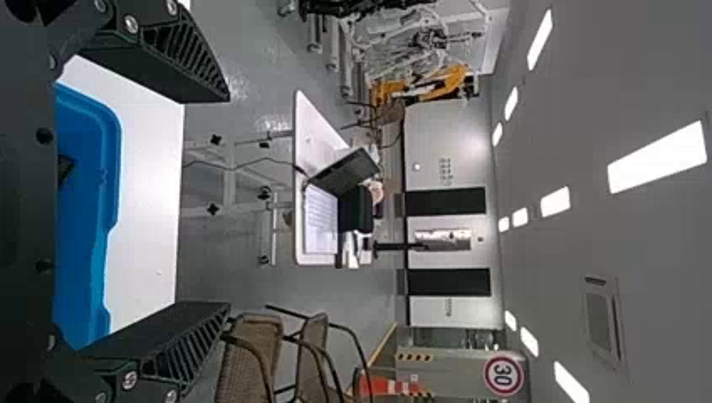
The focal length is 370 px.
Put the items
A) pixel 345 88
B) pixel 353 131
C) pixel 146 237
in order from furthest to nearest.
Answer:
pixel 353 131
pixel 345 88
pixel 146 237

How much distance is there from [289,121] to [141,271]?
2.603 m

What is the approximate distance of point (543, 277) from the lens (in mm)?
5736

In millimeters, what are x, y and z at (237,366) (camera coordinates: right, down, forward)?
(-435, 587, 1271)

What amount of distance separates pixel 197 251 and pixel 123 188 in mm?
1399

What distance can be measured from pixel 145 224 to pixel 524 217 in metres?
7.062

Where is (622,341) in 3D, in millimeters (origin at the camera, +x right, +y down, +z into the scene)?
(2354, 1285, 3266)

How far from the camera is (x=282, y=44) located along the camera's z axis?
2860 mm

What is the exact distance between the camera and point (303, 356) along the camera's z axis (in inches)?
71.12

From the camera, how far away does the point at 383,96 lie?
6.609 m

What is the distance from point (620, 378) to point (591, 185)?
1869 mm

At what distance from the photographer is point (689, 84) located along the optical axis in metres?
2.289

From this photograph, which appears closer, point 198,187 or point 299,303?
point 198,187

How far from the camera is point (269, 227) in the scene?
8.085 ft

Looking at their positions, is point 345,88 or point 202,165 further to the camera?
point 345,88

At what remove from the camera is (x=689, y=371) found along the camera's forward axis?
240.3 cm

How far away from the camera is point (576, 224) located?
425.0cm

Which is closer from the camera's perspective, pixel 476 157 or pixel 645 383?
pixel 645 383

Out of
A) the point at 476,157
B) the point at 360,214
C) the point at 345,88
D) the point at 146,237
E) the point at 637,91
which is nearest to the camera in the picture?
the point at 146,237

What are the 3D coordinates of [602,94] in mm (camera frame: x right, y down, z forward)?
(2316, -1014, 3485)

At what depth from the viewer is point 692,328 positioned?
7.667 feet

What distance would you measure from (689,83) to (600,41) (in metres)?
1.471

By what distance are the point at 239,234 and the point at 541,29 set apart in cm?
516.8
